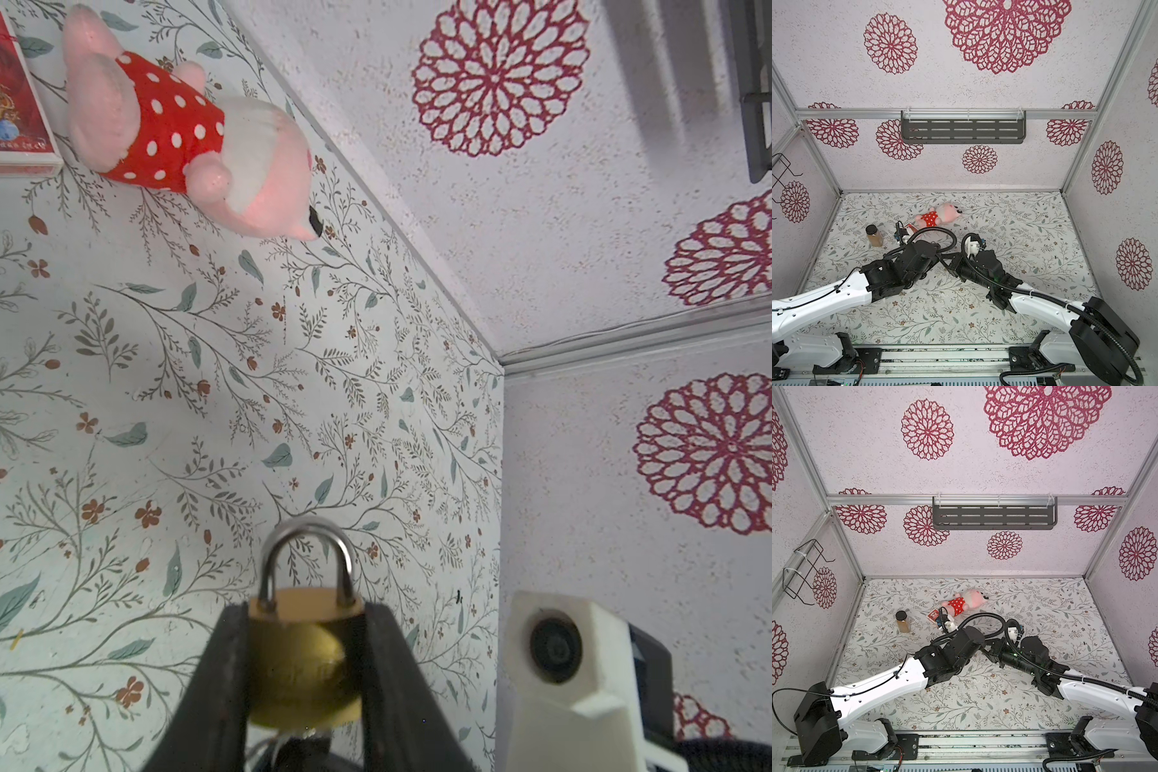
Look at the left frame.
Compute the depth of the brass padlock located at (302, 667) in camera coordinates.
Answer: approximately 2.9 inches
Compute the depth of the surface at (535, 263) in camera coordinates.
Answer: approximately 27.5 inches
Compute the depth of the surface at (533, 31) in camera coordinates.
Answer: approximately 17.9 inches
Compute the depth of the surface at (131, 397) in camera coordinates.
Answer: approximately 10.4 inches
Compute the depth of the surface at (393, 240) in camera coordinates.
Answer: approximately 23.2 inches
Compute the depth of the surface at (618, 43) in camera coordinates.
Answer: approximately 18.1 inches
